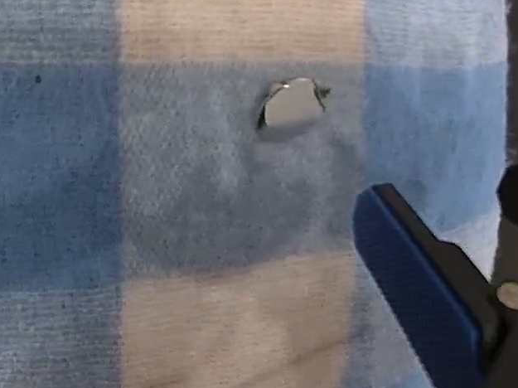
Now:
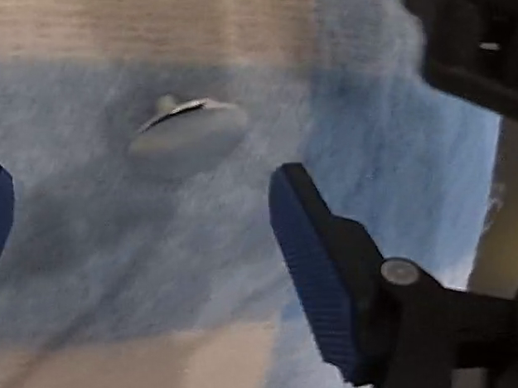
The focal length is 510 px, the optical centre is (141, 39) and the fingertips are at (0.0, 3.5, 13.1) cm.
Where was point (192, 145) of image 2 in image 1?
[292, 116]
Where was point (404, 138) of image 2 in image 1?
[433, 111]
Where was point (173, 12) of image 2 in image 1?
[275, 28]
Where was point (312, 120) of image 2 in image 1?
[368, 99]
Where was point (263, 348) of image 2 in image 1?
[348, 273]
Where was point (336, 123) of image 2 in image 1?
[384, 100]
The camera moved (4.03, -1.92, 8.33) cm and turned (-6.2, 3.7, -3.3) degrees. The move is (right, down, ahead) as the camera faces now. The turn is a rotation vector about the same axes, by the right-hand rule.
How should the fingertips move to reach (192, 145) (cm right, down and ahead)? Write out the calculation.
Same point in image 1: (292, 116)
Lens distortion: small
Without the rotation = (292, 116) rotated by (6.2, -3.7, 3.3) degrees = (252, 67)
Parallax in y = 67 - 145 = -78 px
Pixels from centre = 67 - 39 = 28 px
Depth = (focal length × move down - pixels from centre × move ahead) / parallax = (510 × (-1.92) - 28 × 8.33) / (-78) = (-979.2 - 233.24) / (-78) = -1212.44 / (-78) = 15.5 cm
Right of the camera = (x - centre x) × depth / focal length = (192 - 141) × 15.5 / 510 = 1.6 cm
Down from the camera = (y - centre y) × depth / focal length = (145 - 39) × 15.5 / 510 = 3.2 cm
Offset = (right, down, depth) - fingertips = (1.6, 3.2, 15.5) - (0.0, 3.5, 13.1) = (1.6, -0.3, 2.4) cm
Between the fingers? no
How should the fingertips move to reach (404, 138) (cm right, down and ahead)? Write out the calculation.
Same point in image 1: (433, 111)
Lens distortion: too large to triangulate
Estimated depth ≈ 19.4 cm
Right of the camera ≈ 11.2 cm
Down from the camera ≈ 4.2 cm
Offset = (right, down, depth) - fingertips = (11.2, 4.2, 19.4) - (0.0, 3.5, 13.1) = (11.2, 0.7, 6.3) cm
Between the fingers? no
